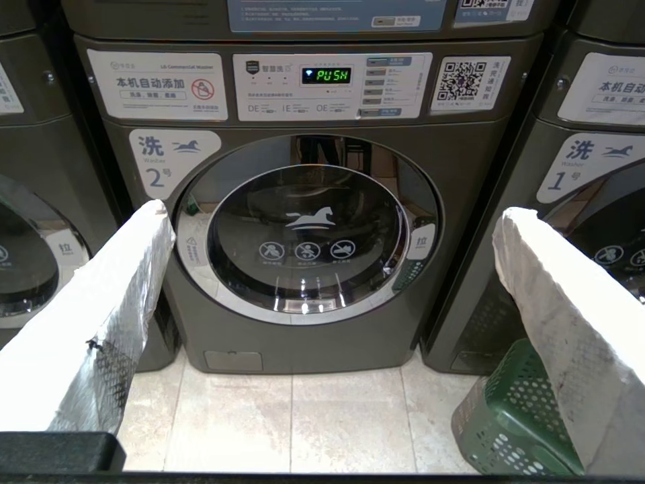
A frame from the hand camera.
What depth would a depth sensor at the camera report for the point at (92, 42)? No need to be exact. roughly 0.58 m
What depth does the camera see the point at (359, 203) at? No need to be exact. roughly 0.84 m
Compared with the point at (608, 24), is the point at (246, 424) closer to the camera? no
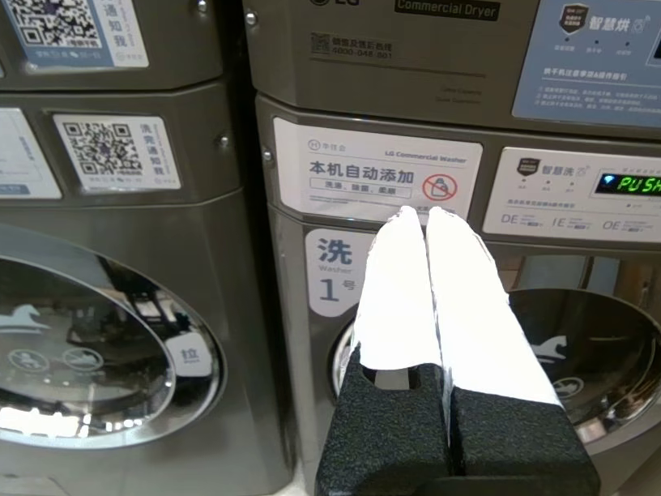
What depth would a depth sensor at the camera report for the point at (139, 206)? No need to be exact. roughly 0.58 m
What depth does the camera see the point at (289, 32) at? No need to be exact. roughly 0.41 m
Compared with the point at (272, 331), is the point at (528, 173) closer to the camera? yes
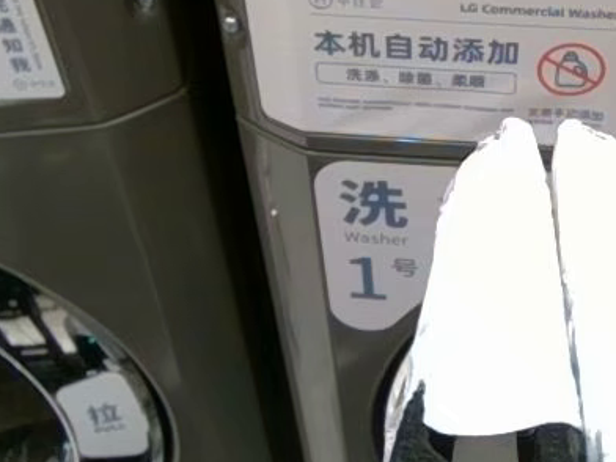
What depth would a depth sensor at the camera report for the point at (541, 84)? No need to be exact. roughly 0.49 m
What depth does the camera see the point at (206, 150) at? No need to be exact. roughly 0.63 m
Compared with the point at (104, 310), is the point at (135, 443) closer to the camera? no
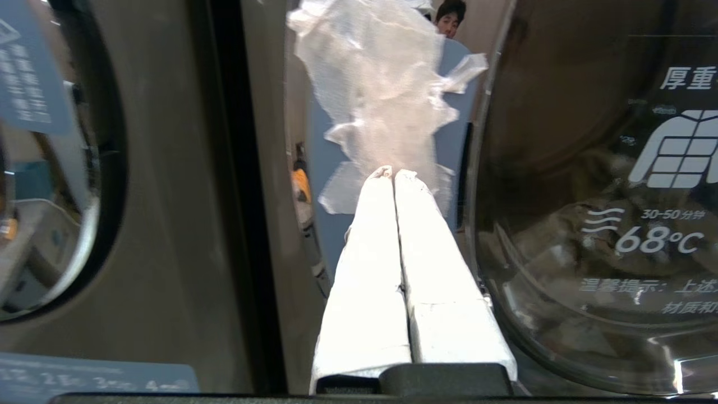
What depth would a depth sensor at the camera report for the point at (114, 47)? No need to be exact. roughly 0.26 m
What depth does the camera see the point at (51, 349) at? No need to be exact. roughly 0.42 m
Compared with the point at (170, 354), is the point at (277, 159) closer to the camera? yes
